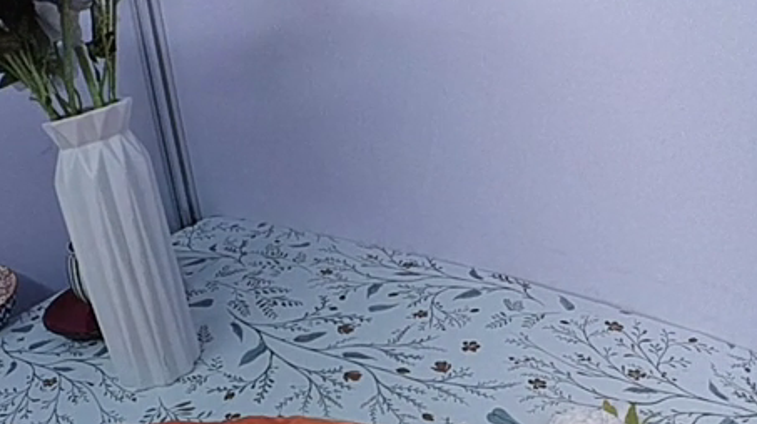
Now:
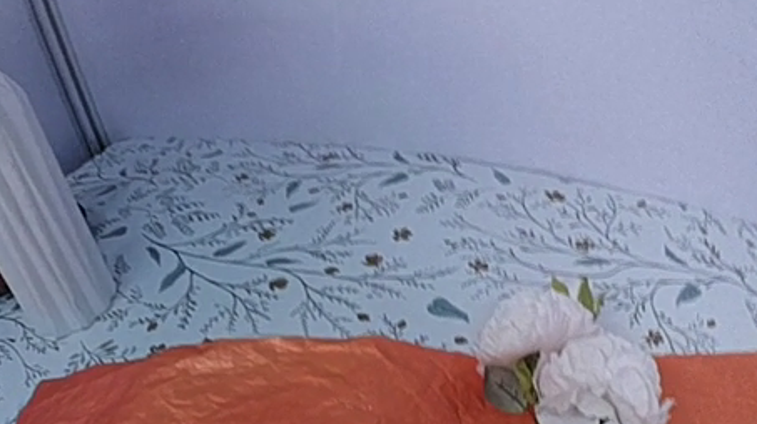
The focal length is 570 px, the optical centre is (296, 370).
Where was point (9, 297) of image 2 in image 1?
[92, 344]
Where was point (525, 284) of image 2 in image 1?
[578, 404]
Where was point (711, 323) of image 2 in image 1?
out of view
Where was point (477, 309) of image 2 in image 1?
[532, 422]
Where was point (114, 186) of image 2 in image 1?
[203, 259]
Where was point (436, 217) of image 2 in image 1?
[503, 334]
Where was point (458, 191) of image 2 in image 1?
[526, 312]
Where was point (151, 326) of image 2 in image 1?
[228, 395]
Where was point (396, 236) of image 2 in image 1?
[465, 347]
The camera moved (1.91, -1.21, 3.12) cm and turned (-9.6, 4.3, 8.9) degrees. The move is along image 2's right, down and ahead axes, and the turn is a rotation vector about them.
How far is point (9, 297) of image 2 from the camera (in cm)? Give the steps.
Match in image 1: (92, 344)
Lens distortion: too large to triangulate
Estimated depth ~ 51.3 cm
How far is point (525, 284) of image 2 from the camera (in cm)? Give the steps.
Match in image 1: (578, 404)
Lens distortion: too large to triangulate
Estimated depth ~ 37.5 cm
